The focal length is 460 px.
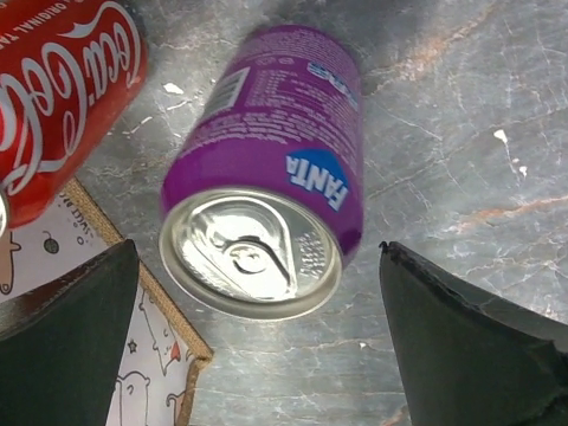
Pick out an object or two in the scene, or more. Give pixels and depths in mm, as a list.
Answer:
- red Coca-Cola can (8, 103): 131 mm
- purple Fanta can (275, 180): 121 mm

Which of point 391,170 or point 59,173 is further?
point 391,170

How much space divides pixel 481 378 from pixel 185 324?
302 mm

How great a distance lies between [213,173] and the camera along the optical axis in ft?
0.406

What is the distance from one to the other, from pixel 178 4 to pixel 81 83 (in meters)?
0.067

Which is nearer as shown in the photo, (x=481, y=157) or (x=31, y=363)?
(x=31, y=363)

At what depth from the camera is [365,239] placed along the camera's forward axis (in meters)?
0.278

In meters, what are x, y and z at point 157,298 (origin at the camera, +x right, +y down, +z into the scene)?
(-0.092, 0.063, 0.336)

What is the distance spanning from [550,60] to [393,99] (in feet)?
0.216

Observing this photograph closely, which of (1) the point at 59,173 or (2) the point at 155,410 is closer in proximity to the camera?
(1) the point at 59,173

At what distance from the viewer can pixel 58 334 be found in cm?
9.3

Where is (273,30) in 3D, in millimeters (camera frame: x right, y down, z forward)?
(-4, -78, 196)

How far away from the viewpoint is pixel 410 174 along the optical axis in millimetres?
244

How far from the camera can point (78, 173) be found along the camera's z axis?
274mm

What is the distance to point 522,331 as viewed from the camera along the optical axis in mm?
78

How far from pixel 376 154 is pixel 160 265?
16.9 cm

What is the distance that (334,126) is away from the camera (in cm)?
14.5

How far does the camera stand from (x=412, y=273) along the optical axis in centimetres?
11.6
